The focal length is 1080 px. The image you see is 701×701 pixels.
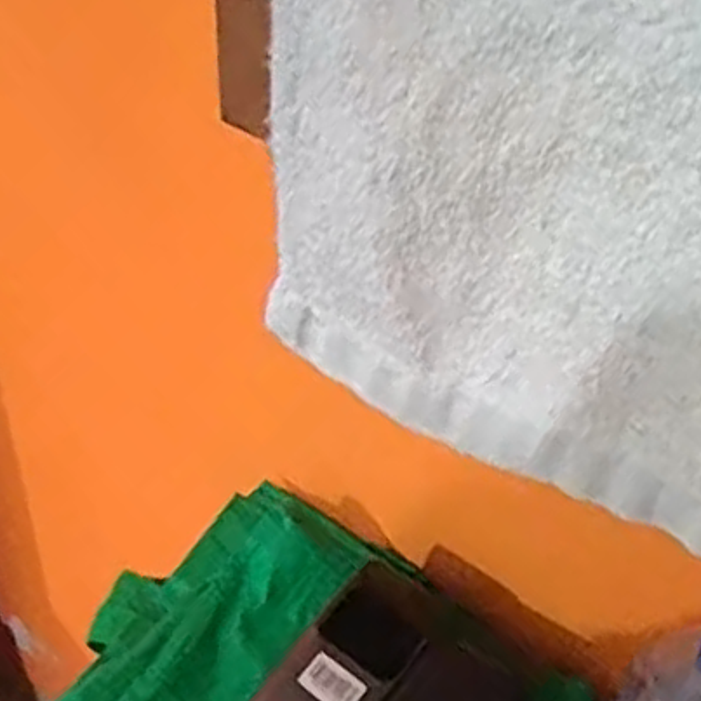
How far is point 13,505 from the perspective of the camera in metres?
1.10

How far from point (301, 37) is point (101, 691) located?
434 mm

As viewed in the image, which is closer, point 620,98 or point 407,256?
point 620,98

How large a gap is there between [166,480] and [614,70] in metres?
1.27

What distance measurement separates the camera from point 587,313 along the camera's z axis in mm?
225

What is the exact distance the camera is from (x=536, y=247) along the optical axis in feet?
0.73

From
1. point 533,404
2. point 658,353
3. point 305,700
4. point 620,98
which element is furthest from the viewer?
point 305,700

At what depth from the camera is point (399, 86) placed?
0.689 feet

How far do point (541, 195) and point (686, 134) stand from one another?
3.2cm

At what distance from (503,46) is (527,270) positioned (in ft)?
0.15

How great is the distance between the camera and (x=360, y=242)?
0.23 m

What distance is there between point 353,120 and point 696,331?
7.8 cm

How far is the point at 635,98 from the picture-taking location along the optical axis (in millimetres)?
198

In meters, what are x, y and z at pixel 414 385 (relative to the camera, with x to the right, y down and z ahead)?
(0.015, 0.008, 0.255)

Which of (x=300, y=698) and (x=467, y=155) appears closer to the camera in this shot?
(x=467, y=155)

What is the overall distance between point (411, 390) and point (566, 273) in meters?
0.05

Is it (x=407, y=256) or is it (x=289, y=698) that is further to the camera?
(x=289, y=698)

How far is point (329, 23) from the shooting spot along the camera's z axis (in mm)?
209

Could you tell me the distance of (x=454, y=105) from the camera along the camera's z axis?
8.28 inches

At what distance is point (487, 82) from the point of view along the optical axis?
0.21m

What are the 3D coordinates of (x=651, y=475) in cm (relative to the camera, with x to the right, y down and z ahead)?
(6.4, 2.7, 23.5)

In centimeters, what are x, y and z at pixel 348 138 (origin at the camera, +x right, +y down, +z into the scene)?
(-0.1, -4.3, 22.0)

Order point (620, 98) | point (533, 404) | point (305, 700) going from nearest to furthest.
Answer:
1. point (620, 98)
2. point (533, 404)
3. point (305, 700)
